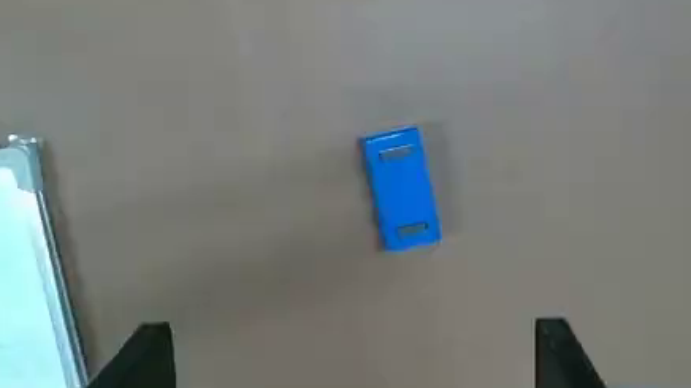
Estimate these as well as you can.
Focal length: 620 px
tool tip to the eraser, distance please
Answer: 15.9 in
